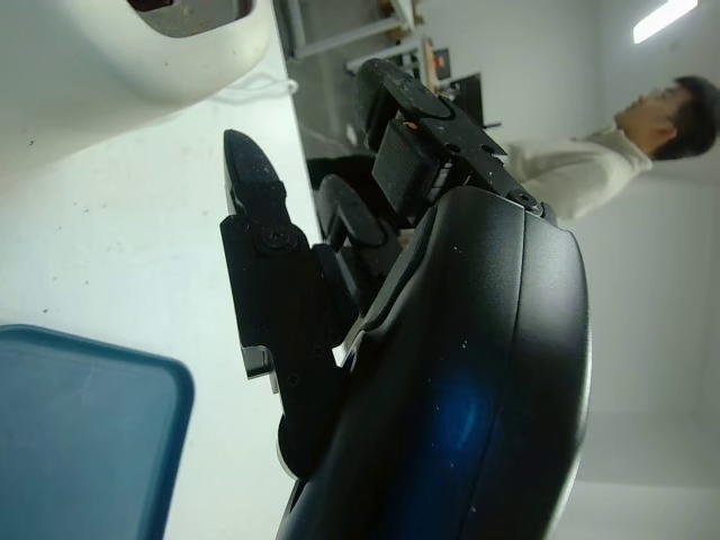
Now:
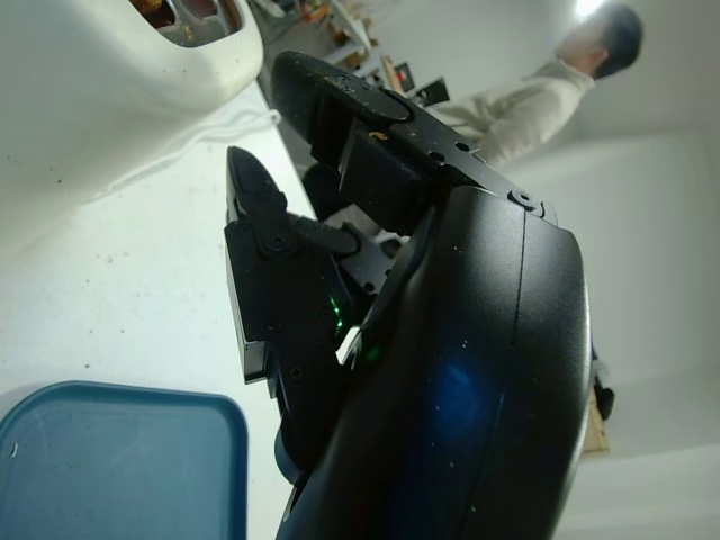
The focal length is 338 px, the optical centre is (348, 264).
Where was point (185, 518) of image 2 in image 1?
[116, 467]
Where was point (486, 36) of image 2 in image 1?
[533, 42]
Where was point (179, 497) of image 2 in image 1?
[114, 448]
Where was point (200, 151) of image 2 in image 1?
[204, 111]
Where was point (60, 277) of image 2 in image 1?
[32, 219]
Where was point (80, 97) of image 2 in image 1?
[53, 78]
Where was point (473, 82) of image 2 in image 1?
[508, 86]
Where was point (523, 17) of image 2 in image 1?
[575, 31]
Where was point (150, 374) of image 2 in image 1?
[107, 327]
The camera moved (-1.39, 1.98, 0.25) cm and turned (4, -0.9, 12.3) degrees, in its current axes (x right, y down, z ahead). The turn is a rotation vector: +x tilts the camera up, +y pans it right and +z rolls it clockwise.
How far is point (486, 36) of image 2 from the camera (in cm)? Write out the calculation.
In image 1: (533, 42)
Lens distortion: small
With the camera's turn undone = (533, 42) rotated by (-4, 0.9, -12.3) degrees = (484, 40)
Disparity in y = 40 - 36 = 4 px, too small to triangulate
Depth ~ 321.6 cm
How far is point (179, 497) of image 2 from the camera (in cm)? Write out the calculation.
In image 1: (114, 448)
Lens distortion: small
With the camera's turn undone = (114, 448) rotated by (-4, 0.9, -12.3) degrees = (160, 525)
Disparity in y = 525 - 497 = 28 px
Pixels from centre = 525 - 264 = 261 px
Depth = (focal length * move down - pixels from centre * move ahead) / disparity = (338 * 1.98 - 261 * 0.25) / 28 = (669.24 - 65.25) / 28 = 603.99 / 28 = 21.6 cm
